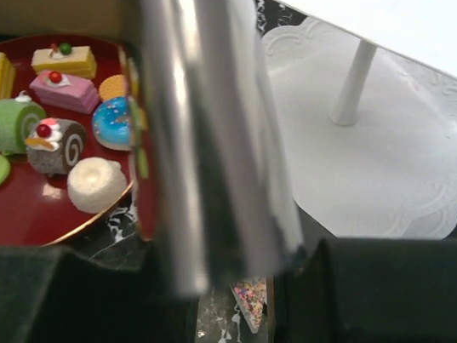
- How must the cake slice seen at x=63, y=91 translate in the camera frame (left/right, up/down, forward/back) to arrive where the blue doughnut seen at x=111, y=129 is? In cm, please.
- Right by 6.3 cm / down by 4.4 cm / back by 2.2 cm.
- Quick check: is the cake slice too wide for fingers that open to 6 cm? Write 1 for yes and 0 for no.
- 0
